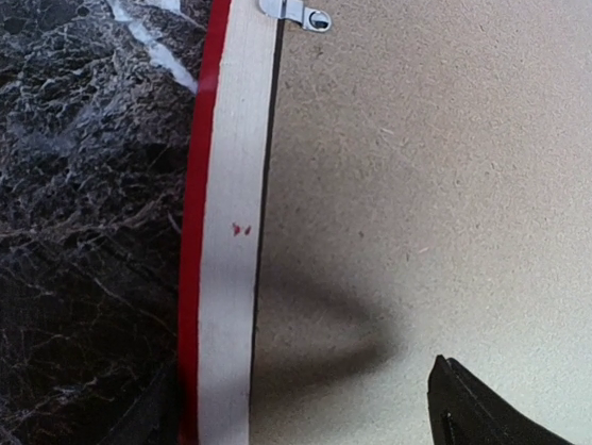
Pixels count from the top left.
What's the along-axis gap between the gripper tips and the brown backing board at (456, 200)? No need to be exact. approximately 5 centimetres
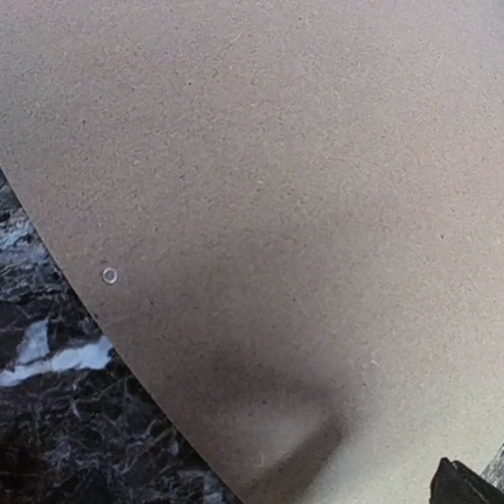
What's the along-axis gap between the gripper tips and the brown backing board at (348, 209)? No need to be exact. approximately 6 centimetres
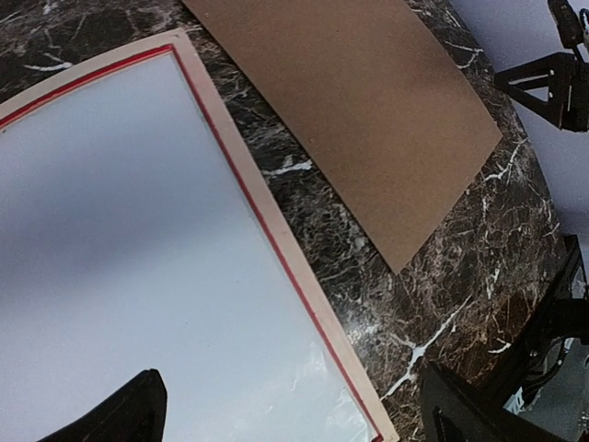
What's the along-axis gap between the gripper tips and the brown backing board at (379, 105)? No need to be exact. approximately 27 centimetres
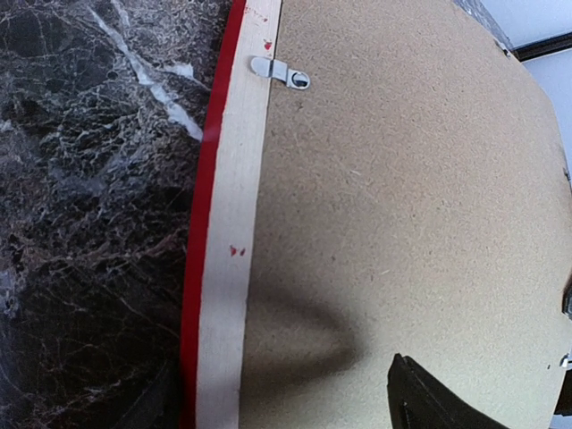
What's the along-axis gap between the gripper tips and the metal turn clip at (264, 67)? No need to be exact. approximately 6 centimetres
